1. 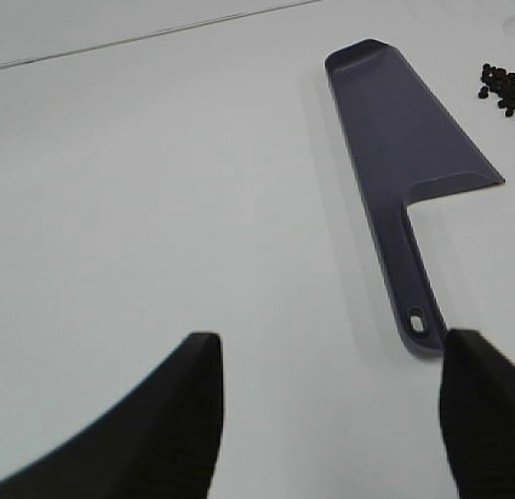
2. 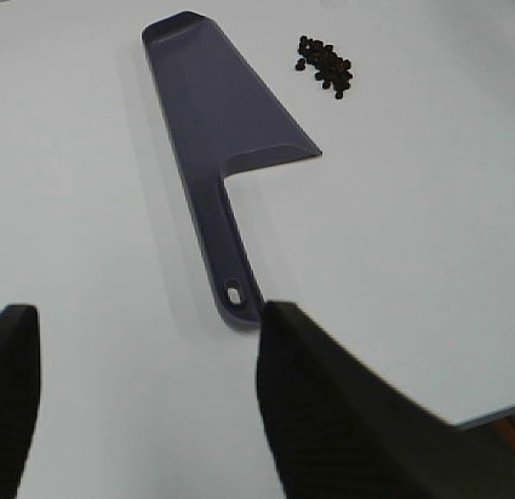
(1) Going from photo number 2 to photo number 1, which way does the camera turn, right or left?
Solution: left
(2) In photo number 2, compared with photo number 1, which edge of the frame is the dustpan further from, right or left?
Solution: right
